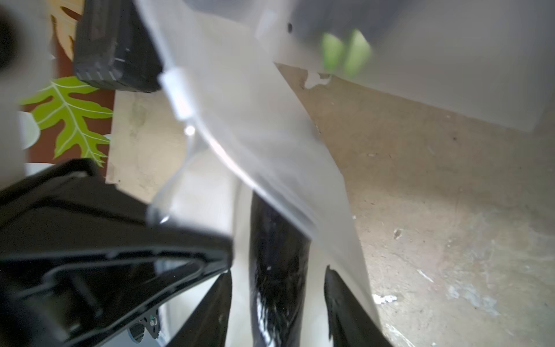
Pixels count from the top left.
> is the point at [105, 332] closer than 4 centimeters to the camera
No.
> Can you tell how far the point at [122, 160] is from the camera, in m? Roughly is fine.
0.48 meters.
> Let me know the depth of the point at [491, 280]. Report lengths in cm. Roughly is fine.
14 centimeters.
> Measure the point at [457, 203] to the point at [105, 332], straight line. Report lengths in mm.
236 millimeters.
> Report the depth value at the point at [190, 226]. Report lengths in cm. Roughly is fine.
9 centimeters.
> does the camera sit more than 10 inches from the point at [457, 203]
No.
